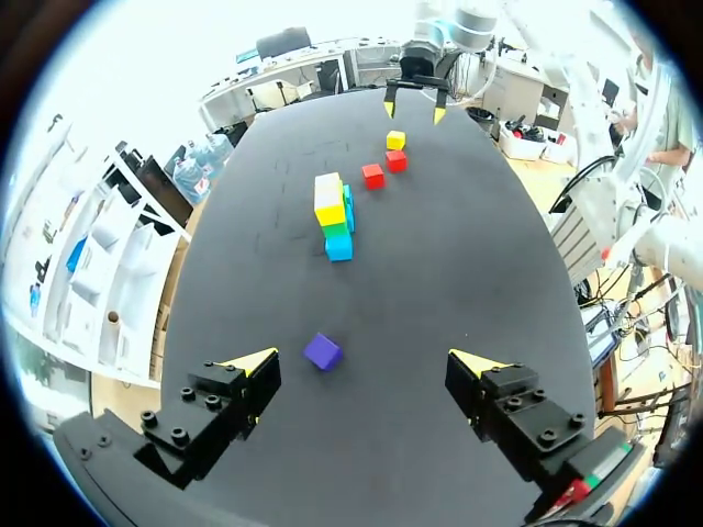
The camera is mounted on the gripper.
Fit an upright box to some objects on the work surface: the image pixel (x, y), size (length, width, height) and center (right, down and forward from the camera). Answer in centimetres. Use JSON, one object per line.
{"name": "purple cube", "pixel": [321, 350], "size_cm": [3.4, 3.2, 2.9], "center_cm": [-2.9, 10.2, 24.7]}

